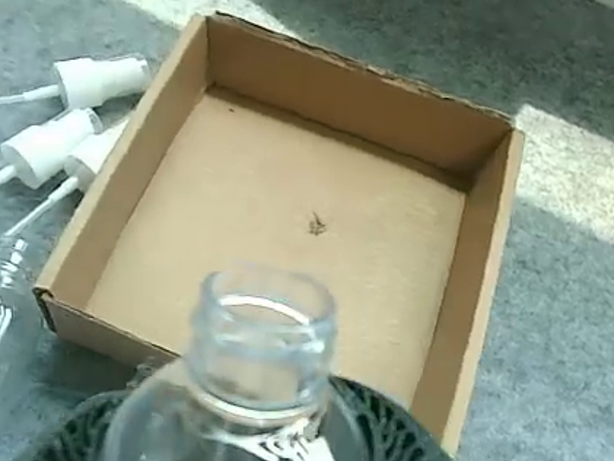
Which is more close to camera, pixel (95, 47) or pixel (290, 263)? Pixel (290, 263).
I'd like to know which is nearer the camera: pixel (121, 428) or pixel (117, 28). Pixel (121, 428).
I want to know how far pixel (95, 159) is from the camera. ~0.273 m.
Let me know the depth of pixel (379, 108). ~0.312 m.
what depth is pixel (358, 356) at ~0.270 m.
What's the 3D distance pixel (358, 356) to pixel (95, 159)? ~0.137 m.
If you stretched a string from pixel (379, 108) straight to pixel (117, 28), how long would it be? ~0.142 m.
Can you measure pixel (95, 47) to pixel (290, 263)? ~0.152 m.
